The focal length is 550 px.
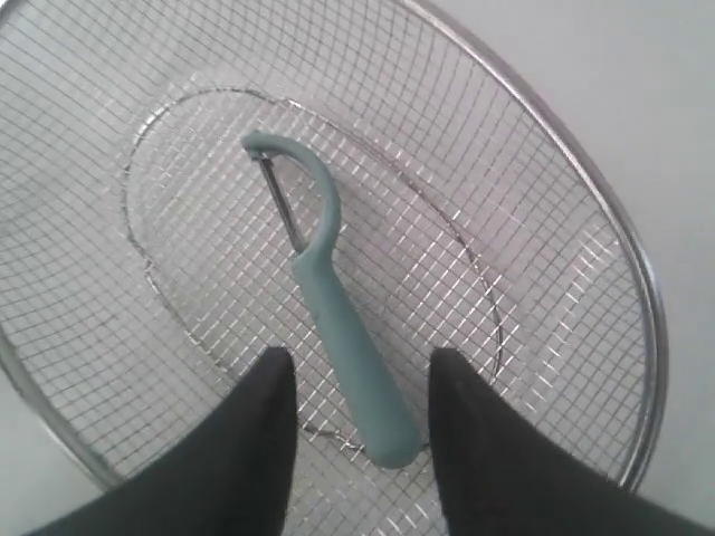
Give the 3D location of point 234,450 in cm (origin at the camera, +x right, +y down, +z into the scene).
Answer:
(-1.7, 2.9, 7.8)

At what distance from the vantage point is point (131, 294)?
27.3 centimetres

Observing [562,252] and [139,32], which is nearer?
[562,252]

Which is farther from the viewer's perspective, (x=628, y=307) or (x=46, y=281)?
(x=46, y=281)

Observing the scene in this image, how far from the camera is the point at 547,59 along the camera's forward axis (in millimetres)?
247

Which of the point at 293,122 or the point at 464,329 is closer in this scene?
the point at 464,329

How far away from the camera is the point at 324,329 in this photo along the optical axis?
232 mm

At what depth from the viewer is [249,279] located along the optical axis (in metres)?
0.262

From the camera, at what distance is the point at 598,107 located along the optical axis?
242mm

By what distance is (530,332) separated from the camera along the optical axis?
0.764 ft

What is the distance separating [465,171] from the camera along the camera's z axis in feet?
0.794

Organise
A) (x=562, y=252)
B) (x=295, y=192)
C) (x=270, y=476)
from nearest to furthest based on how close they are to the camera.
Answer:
1. (x=270, y=476)
2. (x=562, y=252)
3. (x=295, y=192)

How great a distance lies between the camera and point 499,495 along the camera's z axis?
67mm

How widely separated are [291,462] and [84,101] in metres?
0.245

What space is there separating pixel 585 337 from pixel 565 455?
16.8cm

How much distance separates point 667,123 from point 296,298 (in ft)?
0.587

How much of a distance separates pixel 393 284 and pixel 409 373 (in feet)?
0.131

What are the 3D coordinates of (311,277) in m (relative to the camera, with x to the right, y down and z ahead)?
(-0.020, 0.015, 0.236)

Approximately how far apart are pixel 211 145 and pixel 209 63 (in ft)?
0.134

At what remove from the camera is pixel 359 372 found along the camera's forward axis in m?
0.223

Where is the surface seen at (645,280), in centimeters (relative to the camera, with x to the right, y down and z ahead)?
(9.0, 1.2, 17.3)

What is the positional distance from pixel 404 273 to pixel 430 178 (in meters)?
0.044

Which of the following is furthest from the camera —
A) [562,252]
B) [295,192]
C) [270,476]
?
[295,192]
